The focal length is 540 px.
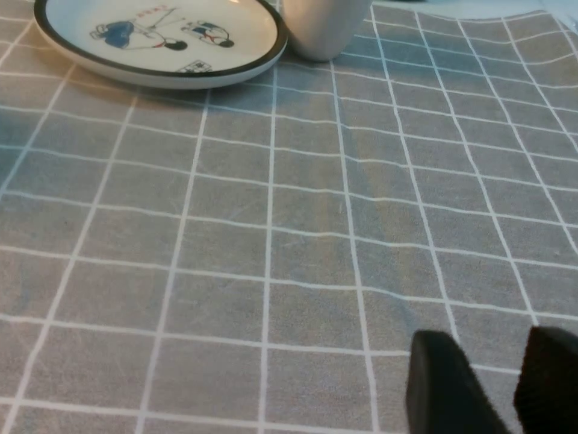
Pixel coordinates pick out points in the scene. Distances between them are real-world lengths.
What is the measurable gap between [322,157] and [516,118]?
0.679ft

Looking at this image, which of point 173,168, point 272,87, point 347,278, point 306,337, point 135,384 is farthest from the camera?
point 272,87

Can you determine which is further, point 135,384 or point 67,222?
point 67,222

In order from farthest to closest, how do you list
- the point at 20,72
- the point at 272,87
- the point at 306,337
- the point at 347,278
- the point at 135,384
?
the point at 272,87, the point at 20,72, the point at 347,278, the point at 306,337, the point at 135,384

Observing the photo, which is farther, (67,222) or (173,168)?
(173,168)

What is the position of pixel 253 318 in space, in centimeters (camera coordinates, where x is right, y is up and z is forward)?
(-1.8, -5.1, 27.1)

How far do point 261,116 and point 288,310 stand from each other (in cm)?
18.0

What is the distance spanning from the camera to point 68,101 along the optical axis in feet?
1.23

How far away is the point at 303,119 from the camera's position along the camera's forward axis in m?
0.42

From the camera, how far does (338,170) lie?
37.8cm

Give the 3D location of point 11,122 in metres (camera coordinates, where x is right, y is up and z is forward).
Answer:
(-0.175, 0.059, 0.347)

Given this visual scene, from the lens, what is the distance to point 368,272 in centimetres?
31.0

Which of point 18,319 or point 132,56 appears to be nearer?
point 18,319

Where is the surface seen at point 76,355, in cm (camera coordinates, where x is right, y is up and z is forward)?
(-9.3, -6.1, 23.9)

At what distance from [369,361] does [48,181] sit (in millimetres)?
205

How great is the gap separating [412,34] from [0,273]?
46.8 centimetres

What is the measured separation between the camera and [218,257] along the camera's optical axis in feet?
0.97

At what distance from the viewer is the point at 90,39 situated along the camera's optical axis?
429mm

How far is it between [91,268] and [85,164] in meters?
0.08

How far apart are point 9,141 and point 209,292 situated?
0.16m

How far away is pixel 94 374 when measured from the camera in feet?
0.77

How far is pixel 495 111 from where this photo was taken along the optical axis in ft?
1.60

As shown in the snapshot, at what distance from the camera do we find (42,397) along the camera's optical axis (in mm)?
223
